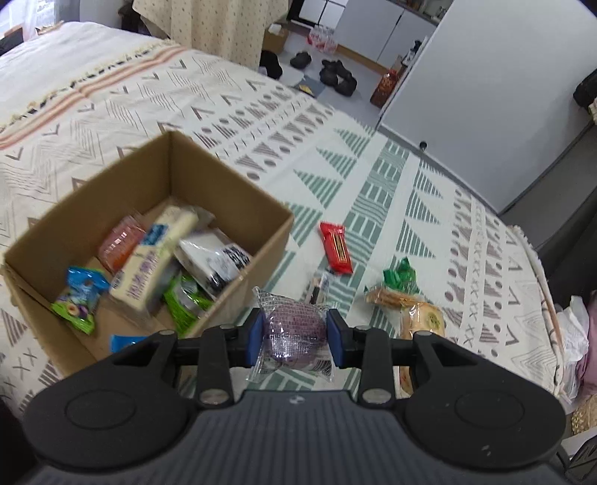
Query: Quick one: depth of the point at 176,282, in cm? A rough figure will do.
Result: 22
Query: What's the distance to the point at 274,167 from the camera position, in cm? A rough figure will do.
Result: 38
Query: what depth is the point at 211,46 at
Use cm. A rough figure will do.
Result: 65
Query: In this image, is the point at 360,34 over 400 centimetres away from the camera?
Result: No.
